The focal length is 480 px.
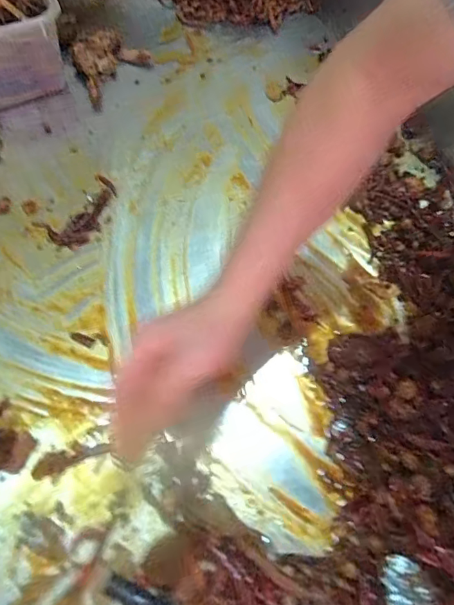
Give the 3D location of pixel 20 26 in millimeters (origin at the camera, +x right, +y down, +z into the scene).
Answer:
(-243, -326, 518)

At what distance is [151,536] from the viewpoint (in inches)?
17.39

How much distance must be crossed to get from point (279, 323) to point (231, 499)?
0.172 metres

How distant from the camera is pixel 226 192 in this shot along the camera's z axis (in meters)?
0.582

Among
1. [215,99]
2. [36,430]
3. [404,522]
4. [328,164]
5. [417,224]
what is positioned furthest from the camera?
[215,99]

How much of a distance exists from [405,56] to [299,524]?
0.390 meters

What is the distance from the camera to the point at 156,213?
0.569m

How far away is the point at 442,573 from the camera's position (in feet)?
1.321

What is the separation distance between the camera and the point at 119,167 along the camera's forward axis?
1.929 ft

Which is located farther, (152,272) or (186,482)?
(152,272)

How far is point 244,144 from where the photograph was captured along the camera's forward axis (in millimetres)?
612

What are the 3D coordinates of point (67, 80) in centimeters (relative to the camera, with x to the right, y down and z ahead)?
(-22.5, -31.4, 63.3)

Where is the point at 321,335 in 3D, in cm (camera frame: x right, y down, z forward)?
(10.0, 2.9, 52.0)

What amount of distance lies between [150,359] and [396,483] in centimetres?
24.2

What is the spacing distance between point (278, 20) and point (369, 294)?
1.517 ft

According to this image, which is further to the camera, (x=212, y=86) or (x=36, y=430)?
(x=212, y=86)

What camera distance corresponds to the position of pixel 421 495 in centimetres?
43.0

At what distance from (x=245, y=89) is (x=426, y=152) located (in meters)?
0.264

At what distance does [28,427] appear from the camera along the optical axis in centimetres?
47.7

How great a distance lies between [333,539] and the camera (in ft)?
1.458

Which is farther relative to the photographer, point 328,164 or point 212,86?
point 212,86

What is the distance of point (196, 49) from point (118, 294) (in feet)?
1.352

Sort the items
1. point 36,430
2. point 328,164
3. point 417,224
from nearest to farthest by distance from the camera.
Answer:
1. point 328,164
2. point 36,430
3. point 417,224
